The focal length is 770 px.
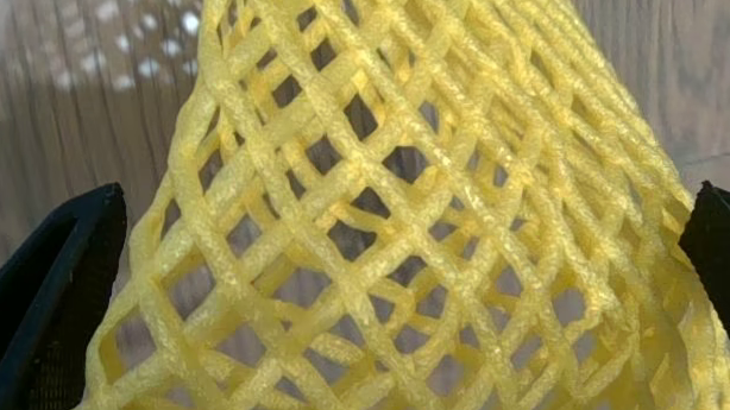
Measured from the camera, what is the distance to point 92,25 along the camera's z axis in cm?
22.2

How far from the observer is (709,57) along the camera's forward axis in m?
0.30

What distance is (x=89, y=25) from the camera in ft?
0.73

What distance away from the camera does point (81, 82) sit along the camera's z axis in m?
0.22

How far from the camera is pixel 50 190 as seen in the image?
0.23 meters

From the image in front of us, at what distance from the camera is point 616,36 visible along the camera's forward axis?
28.6 cm

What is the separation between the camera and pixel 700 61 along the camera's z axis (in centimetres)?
30.2

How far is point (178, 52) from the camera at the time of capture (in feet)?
0.76

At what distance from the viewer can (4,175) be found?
0.22 meters
